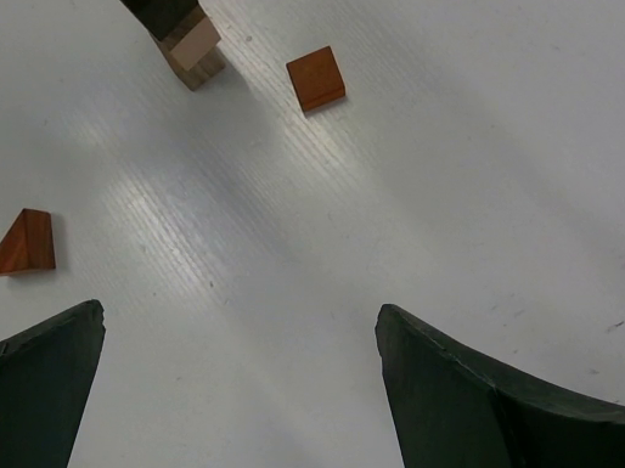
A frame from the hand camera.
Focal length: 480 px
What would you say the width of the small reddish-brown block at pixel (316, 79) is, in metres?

0.028m or so.

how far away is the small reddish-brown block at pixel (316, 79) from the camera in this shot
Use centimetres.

Its depth is about 29.8cm.

